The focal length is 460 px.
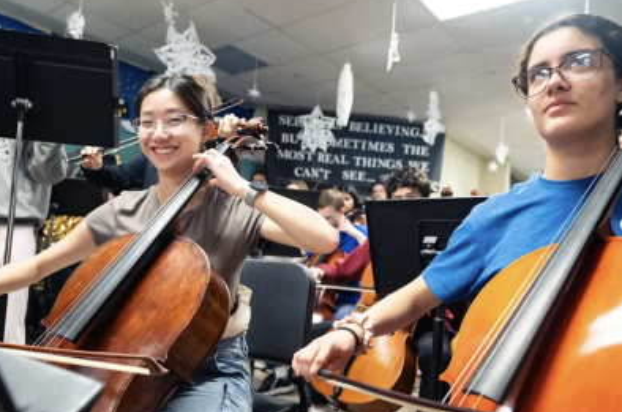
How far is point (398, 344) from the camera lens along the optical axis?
192 cm

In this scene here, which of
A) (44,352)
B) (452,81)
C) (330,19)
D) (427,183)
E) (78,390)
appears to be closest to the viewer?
(78,390)

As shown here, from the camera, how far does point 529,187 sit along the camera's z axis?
982 mm

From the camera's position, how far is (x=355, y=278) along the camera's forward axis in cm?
275

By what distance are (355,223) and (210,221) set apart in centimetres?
280

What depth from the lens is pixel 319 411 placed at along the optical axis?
2.11 m

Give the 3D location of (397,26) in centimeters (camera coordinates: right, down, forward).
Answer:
(75, -155, 416)

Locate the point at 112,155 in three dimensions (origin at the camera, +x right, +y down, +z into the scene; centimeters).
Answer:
(-171, -43, 407)

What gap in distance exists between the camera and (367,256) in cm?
271

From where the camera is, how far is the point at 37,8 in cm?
423

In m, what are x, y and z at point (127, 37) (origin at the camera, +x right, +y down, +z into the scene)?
(-1.81, -1.64, 4.71)

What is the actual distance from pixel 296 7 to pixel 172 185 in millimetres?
3058

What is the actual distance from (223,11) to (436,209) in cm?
326

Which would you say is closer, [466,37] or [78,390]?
[78,390]

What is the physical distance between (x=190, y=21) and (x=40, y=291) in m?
2.64

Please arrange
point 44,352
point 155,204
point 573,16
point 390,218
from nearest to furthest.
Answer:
point 44,352, point 573,16, point 155,204, point 390,218

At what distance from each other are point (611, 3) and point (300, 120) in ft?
12.1

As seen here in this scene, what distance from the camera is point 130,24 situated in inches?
175

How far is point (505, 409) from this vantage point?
573 millimetres

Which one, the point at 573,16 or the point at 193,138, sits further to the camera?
the point at 193,138

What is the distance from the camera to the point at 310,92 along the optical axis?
19.2ft

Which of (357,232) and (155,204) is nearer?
(155,204)

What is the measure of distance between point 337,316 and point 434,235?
45.6 inches
